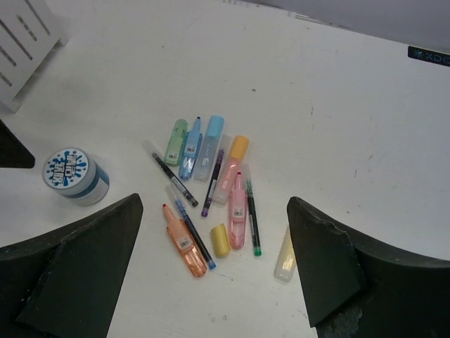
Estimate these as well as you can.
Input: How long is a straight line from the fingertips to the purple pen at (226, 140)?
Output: approx. 32.3 centimeters
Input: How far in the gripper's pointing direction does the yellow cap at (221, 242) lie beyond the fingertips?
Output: approx. 8.3 centimeters
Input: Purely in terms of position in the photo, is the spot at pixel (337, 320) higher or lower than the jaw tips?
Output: lower
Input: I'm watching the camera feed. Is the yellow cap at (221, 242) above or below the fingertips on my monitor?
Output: below
